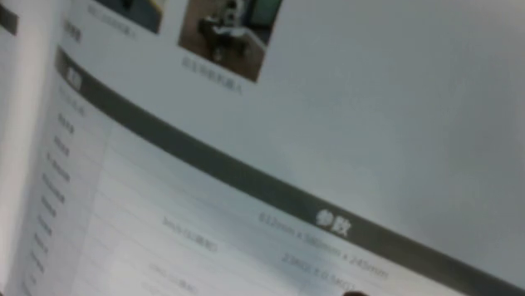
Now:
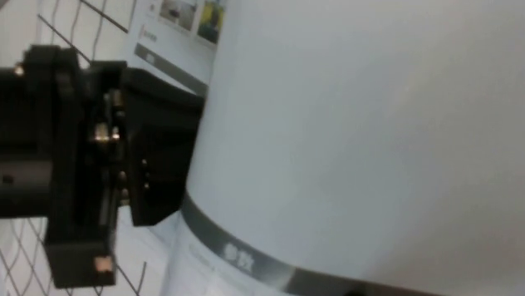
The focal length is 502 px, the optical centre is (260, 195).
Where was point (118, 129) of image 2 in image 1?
out of view
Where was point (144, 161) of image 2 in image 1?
out of view
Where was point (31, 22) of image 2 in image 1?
out of view
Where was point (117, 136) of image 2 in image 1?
out of view
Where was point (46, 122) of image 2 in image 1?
out of view
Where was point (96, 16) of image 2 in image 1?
out of view
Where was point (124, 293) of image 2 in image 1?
out of view
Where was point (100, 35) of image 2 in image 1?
out of view
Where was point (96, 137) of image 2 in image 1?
out of view
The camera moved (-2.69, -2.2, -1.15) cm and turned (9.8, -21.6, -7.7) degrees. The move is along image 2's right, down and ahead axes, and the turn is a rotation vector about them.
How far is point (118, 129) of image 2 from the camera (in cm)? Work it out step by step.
Same point in image 1: out of view, so can't triangulate
Estimated depth ≈ 20.6 cm
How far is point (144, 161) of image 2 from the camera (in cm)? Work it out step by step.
Same point in image 1: out of view, so can't triangulate
Estimated depth ≈ 20.9 cm
